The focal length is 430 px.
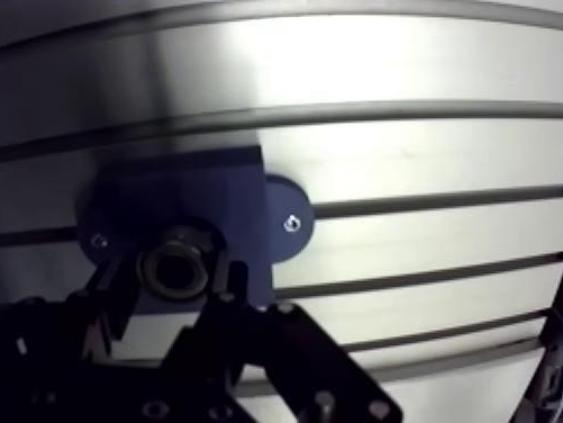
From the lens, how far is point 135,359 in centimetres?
25.3

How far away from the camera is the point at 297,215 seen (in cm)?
20.4

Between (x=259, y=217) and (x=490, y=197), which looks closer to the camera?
(x=259, y=217)

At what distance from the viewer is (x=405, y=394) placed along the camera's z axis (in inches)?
10.88

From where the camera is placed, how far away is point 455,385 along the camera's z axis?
277 mm

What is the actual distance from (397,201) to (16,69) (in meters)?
0.203

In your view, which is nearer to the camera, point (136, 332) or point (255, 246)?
point (255, 246)

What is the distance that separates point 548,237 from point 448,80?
13.0 cm

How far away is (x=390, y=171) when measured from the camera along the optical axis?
0.208m

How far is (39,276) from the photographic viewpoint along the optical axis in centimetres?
21.9

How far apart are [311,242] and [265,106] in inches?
2.97

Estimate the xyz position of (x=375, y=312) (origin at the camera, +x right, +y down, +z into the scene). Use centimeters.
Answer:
(5.7, 6.0, 25.0)

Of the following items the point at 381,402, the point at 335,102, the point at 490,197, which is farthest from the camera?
the point at 490,197

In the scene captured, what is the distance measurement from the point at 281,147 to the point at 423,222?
0.088 metres

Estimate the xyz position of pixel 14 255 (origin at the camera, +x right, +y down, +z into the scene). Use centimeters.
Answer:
(-15.3, 2.5, 21.2)

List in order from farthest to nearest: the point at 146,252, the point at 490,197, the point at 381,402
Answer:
the point at 490,197 → the point at 146,252 → the point at 381,402

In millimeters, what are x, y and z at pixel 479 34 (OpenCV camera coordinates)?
(96, -85, 179)

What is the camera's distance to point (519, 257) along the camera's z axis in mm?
242

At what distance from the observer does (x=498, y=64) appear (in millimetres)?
186

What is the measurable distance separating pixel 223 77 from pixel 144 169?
5.3cm

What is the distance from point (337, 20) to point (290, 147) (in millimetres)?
63

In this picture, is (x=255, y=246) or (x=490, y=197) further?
(x=490, y=197)

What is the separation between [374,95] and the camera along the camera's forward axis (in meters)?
0.190
